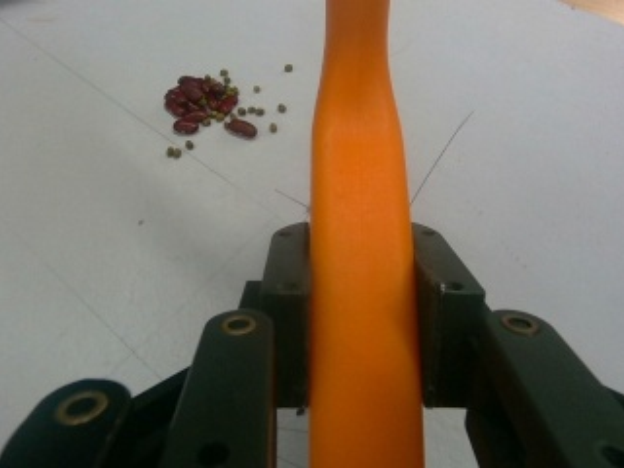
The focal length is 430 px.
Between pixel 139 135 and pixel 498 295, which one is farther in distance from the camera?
pixel 139 135

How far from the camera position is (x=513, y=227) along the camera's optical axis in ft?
0.725

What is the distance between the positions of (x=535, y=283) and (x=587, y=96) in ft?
0.505

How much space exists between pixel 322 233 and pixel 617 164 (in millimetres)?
237

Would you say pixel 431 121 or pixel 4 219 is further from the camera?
pixel 431 121

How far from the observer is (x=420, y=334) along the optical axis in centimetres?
8.4

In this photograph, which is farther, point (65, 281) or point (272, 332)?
point (65, 281)

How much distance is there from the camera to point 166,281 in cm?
19.9

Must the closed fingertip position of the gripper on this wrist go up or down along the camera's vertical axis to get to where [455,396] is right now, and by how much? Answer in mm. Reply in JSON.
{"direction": "down", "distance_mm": 24}

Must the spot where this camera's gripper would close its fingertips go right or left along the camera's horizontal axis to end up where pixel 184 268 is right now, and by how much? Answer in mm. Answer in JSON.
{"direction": "left", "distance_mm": 71}

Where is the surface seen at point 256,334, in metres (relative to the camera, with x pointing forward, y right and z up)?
(0.069, -0.009, -0.016)

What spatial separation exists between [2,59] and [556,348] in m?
0.352

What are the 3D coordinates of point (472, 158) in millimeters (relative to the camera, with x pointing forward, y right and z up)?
(245, 93, 44)

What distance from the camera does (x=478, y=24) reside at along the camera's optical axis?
1.031 feet

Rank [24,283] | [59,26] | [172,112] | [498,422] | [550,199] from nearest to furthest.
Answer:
1. [498,422]
2. [24,283]
3. [550,199]
4. [172,112]
5. [59,26]

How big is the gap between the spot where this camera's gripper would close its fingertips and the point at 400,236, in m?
0.025

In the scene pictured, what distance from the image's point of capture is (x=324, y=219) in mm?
93

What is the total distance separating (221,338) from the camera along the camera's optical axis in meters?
0.068

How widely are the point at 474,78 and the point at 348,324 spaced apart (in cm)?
25.4

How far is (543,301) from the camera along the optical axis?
0.200 metres

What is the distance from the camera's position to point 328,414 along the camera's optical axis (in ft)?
0.260

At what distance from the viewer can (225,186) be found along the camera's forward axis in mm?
230

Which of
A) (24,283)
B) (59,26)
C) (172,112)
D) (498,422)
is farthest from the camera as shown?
(59,26)

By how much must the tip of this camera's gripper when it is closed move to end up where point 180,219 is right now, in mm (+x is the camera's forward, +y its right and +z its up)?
(106, -77, 14)

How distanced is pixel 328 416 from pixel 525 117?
0.250 metres

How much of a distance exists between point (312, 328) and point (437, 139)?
19.8cm

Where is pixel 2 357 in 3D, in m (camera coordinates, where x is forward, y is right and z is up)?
(0.179, -0.131, -0.052)
